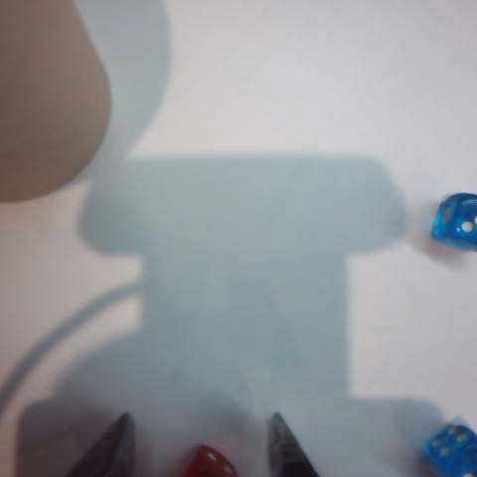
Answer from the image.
claw tip to the red dice distance: 22 mm
